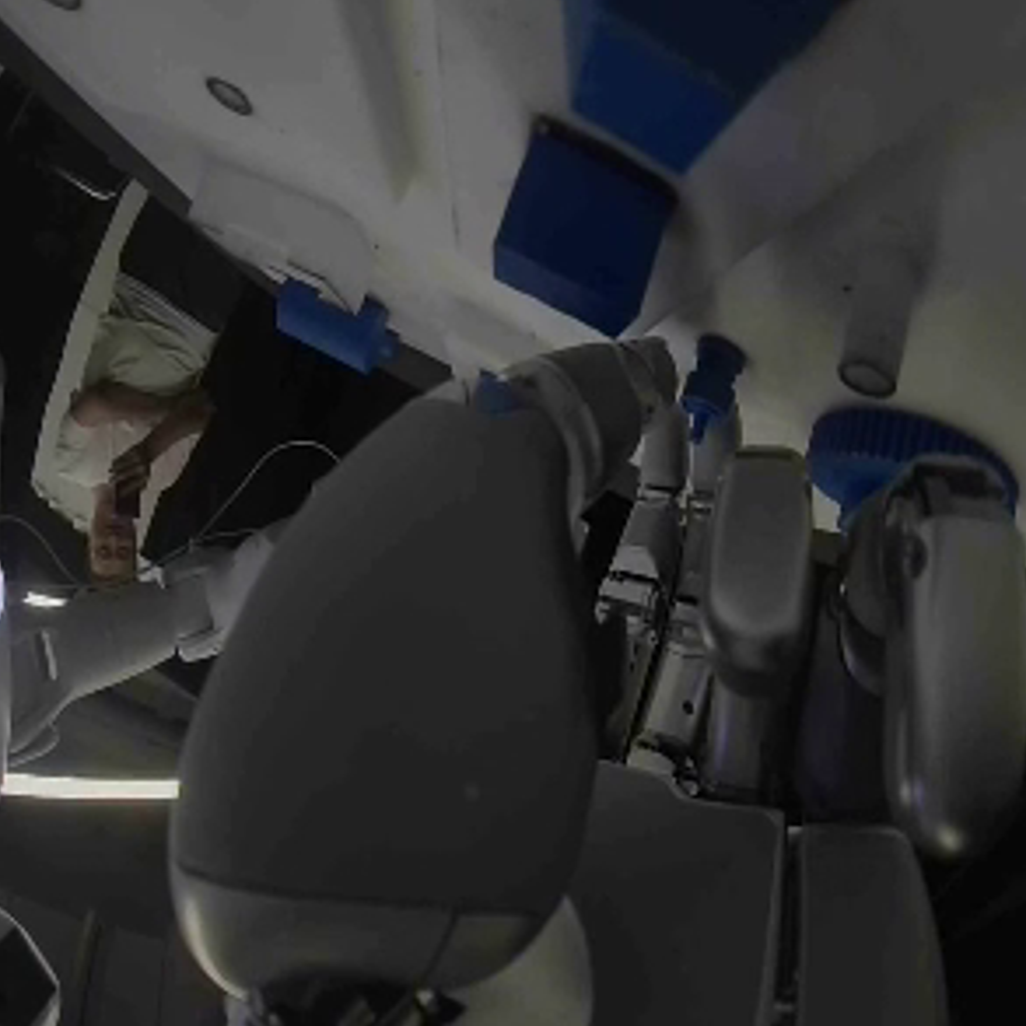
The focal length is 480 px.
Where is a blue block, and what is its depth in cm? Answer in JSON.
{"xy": [579, 232], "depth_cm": 6.2}
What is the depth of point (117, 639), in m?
0.431
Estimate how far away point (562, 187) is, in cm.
6.2
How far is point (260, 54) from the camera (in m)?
0.066
